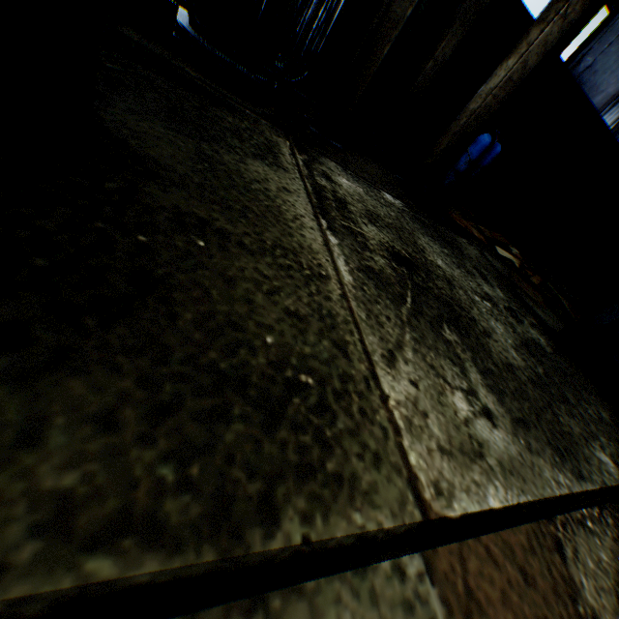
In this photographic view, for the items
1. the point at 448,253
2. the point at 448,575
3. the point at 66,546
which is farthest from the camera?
the point at 448,253

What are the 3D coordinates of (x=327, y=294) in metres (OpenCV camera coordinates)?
(0.11, -0.09, 1.95)

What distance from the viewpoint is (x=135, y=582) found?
0.72 meters

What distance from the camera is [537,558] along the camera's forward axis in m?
1.45

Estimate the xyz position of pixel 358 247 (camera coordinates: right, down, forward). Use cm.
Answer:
(43, -55, 273)

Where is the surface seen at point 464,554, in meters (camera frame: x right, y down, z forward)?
(0.62, 0.99, 1.25)

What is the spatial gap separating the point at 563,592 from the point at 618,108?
96.9ft

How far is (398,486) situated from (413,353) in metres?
0.94

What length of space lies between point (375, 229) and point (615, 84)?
25596 millimetres

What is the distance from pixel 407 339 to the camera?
2129 millimetres

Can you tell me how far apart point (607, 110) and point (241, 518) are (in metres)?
29.8

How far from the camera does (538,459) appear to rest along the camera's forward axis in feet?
6.70

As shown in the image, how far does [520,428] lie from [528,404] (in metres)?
0.46

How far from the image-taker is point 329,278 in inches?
82.4

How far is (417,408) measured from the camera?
5.56 feet

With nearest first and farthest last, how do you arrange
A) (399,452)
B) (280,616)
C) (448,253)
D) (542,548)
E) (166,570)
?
(166,570) → (280,616) → (399,452) → (542,548) → (448,253)

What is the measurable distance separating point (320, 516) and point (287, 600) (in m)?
0.23

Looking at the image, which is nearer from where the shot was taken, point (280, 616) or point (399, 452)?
point (280, 616)

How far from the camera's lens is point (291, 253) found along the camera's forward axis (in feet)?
6.66

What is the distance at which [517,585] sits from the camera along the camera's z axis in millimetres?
1290

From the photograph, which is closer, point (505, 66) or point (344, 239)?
point (344, 239)

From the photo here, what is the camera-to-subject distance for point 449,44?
6.02 meters

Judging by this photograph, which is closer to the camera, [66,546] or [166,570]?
[66,546]
